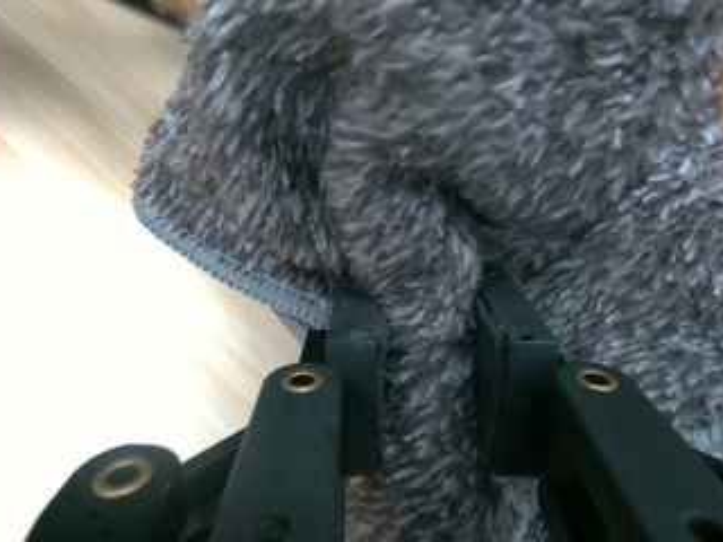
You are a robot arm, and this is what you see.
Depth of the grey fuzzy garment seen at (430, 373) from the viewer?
8.6 cm from the camera.
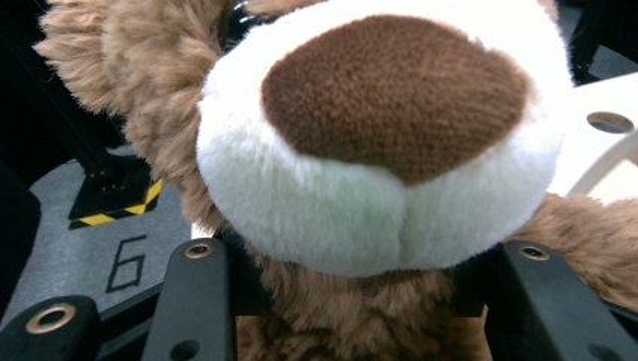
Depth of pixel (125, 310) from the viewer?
6.6 cm from the camera.
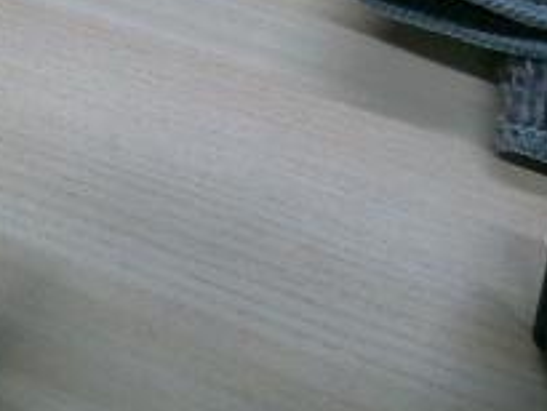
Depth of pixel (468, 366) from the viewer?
10.1 cm from the camera.
